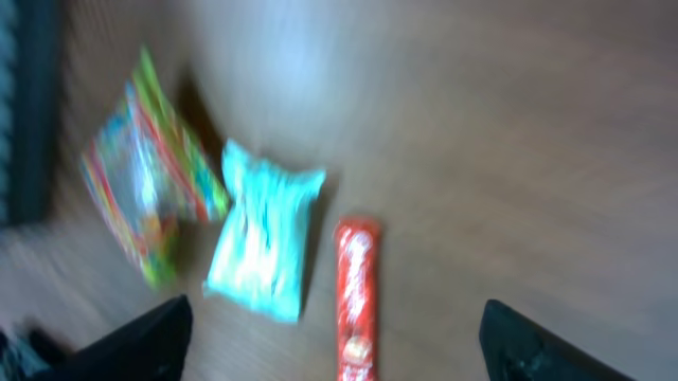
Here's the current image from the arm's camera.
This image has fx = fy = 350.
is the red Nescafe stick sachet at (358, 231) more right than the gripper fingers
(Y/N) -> Y
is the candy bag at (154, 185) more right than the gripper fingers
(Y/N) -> N
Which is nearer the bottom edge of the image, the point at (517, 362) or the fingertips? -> the point at (517, 362)
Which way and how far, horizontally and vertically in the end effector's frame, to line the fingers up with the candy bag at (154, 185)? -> 14.2 centimeters to the left; 3.7 centimeters down
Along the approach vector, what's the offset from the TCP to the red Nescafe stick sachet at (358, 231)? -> approx. 14.3 centimeters
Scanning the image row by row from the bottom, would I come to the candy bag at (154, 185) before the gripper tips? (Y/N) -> N
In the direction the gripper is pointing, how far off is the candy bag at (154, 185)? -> approx. 17.0 centimeters
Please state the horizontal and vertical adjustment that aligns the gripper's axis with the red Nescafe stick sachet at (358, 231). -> 1.6 centimeters to the right; 6.0 centimeters down
